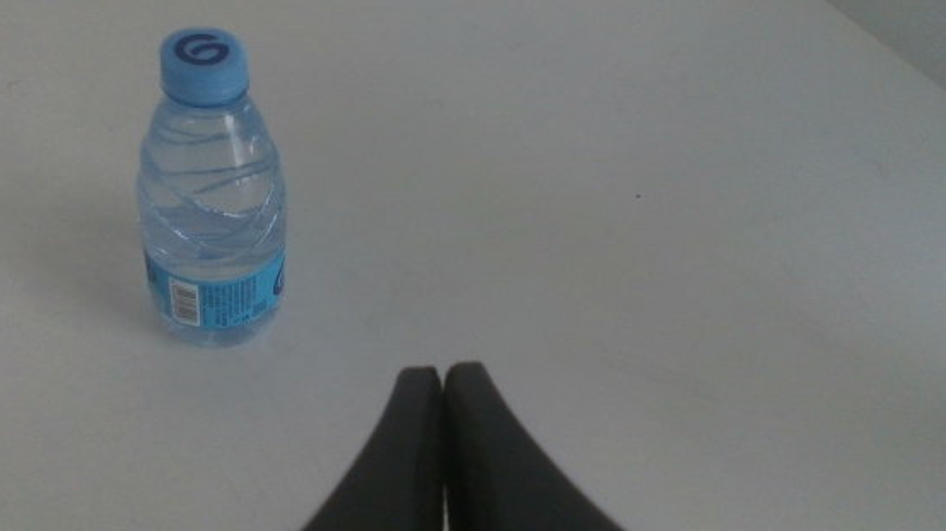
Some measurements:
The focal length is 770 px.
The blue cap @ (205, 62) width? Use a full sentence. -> To grasp the blue cap @ (205, 62), the gripper must open about 2.9 cm.
